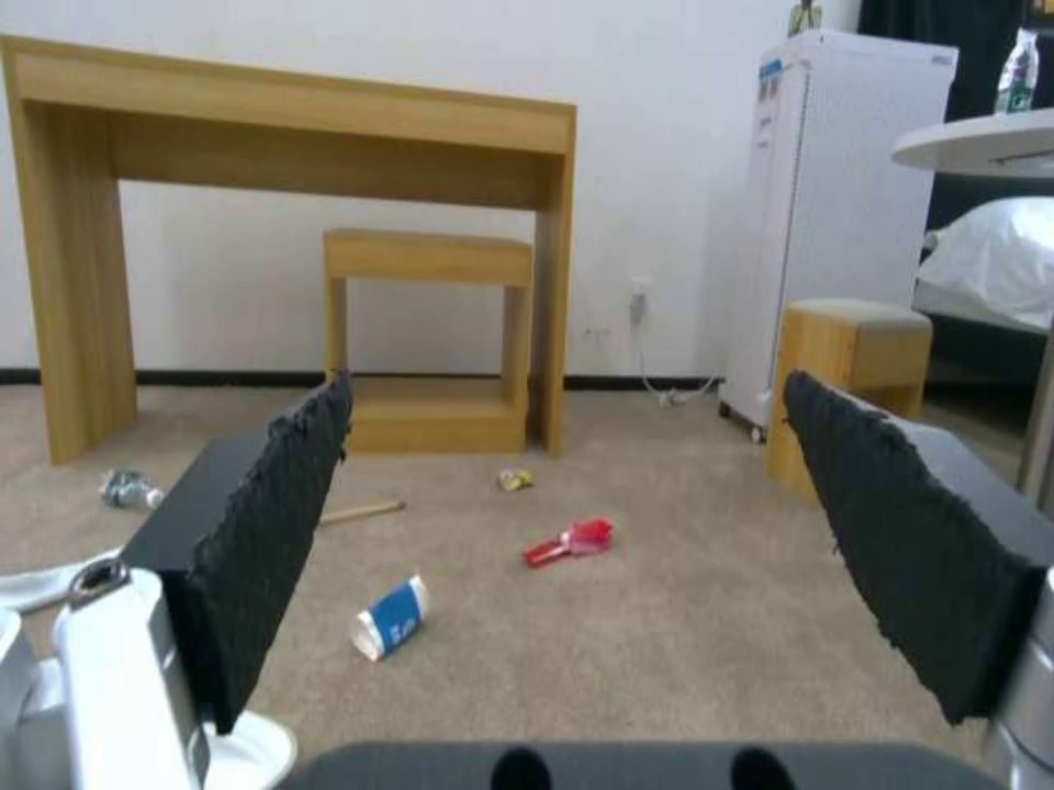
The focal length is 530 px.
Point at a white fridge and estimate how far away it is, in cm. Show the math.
Location: (836, 212)
Edge pixels: (742, 227), (919, 252)
Span in pixels = sqrt((919 - 742)**2 + (252 - 227)**2) = 179 px
Actual span ~ 60.4 cm
Distance = focal length * actual span / span in pixels = 530 * 60.4 / 179 = 178.8 cm
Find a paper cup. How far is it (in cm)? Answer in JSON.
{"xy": [382, 627], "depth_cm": 87.2}
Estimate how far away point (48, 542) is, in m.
1.078
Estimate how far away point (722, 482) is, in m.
1.583
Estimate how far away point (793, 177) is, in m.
1.717
